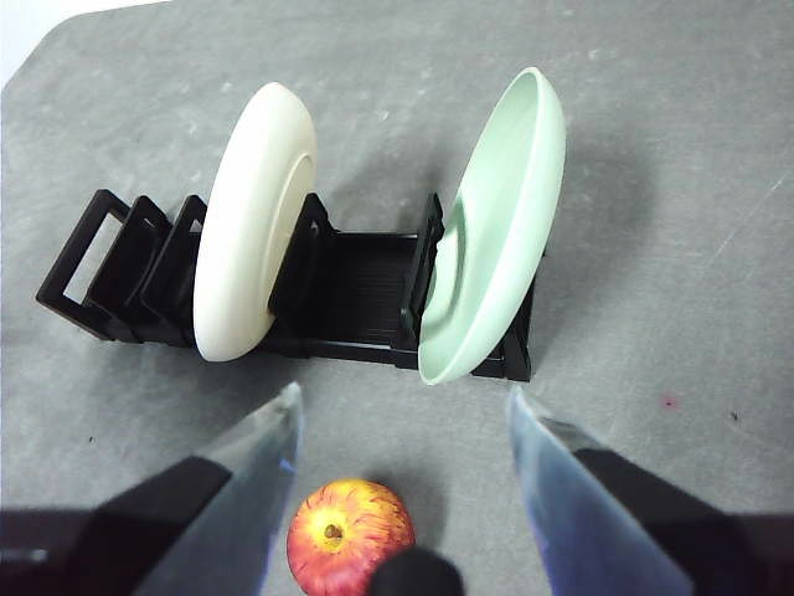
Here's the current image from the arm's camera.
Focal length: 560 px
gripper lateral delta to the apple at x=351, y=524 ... left: 0.030 m
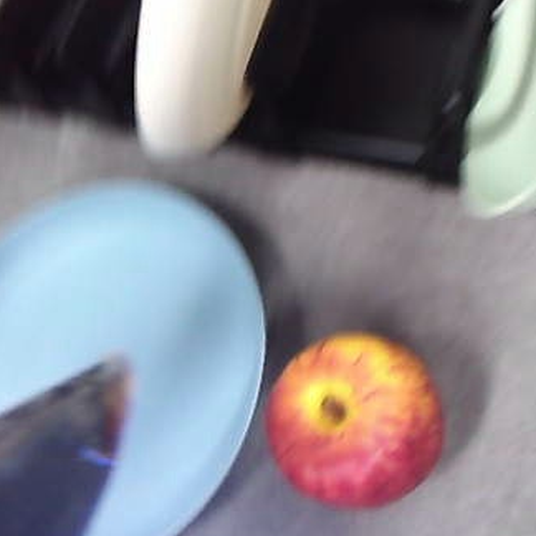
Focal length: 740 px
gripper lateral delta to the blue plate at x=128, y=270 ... left: 0.136 m
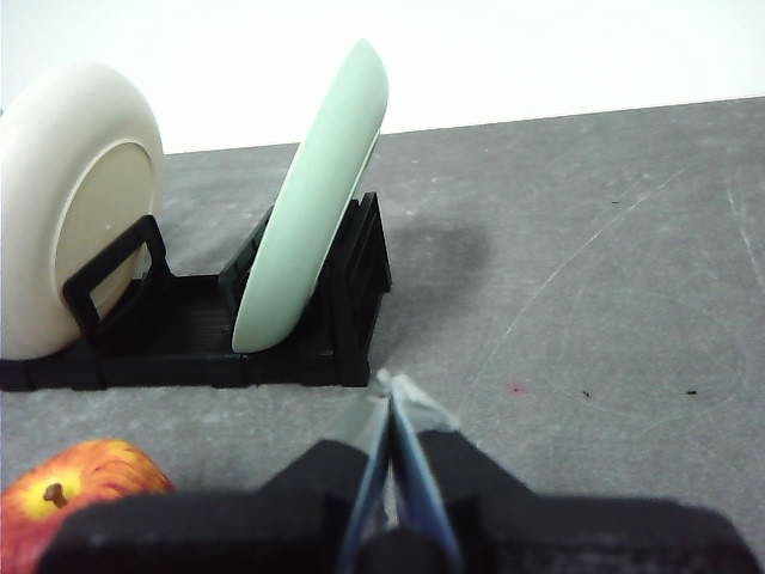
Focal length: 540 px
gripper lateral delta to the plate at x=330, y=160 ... left: 0.027 m
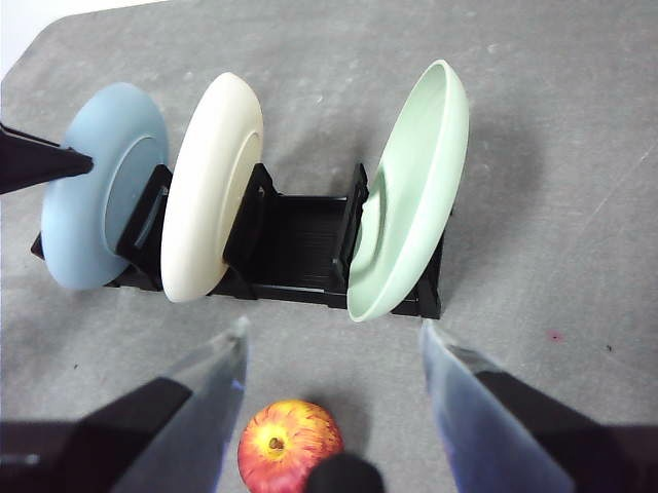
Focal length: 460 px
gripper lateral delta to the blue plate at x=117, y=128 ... left: 0.180 m
